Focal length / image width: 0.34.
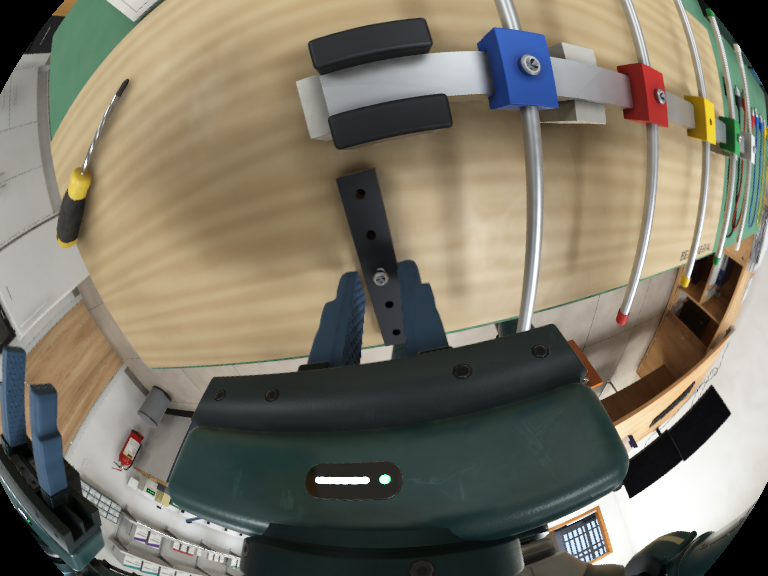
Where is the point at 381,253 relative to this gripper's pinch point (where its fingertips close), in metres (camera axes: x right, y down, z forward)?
(0.000, -0.016, 0.002)

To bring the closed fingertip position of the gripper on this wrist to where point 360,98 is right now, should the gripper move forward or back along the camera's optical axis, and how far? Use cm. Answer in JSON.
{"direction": "back", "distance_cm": 7.1}

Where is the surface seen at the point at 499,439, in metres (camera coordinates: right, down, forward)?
(0.022, 0.028, 0.040)

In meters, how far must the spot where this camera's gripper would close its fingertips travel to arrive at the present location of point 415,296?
0.045

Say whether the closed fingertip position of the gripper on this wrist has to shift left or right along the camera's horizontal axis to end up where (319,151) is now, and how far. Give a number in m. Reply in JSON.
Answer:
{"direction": "left", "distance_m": 0.036}

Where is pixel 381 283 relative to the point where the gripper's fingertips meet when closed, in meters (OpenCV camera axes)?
(0.000, 0.002, 0.002)

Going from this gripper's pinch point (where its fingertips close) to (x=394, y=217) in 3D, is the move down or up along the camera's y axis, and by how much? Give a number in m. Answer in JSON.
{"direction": "up", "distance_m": 0.040}

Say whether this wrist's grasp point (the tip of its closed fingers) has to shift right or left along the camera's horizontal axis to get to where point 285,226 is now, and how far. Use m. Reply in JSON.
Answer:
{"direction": "left", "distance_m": 0.063}

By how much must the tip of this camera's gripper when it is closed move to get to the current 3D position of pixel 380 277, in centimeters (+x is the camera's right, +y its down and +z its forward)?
(0.0, -0.2, 0.3)

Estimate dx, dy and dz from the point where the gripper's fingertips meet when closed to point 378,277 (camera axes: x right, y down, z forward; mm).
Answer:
(-1, -2, 1)

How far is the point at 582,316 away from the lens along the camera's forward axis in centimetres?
131.6

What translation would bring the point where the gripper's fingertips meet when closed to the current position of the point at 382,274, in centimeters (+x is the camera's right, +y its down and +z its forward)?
(0.1, -0.3, -0.2)

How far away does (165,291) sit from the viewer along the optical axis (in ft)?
0.600

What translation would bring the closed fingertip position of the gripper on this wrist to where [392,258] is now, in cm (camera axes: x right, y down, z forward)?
(0.7, -1.4, 0.4)

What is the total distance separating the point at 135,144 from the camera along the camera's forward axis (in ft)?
0.374

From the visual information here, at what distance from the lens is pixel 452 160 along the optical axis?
13.9 centimetres

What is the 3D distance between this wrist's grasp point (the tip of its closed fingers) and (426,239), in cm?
4.2
